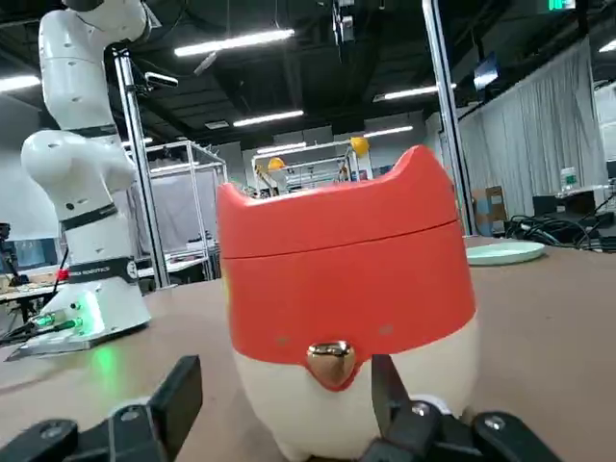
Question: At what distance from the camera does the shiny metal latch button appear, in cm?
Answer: 19.1

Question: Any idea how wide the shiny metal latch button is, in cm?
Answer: 2.7

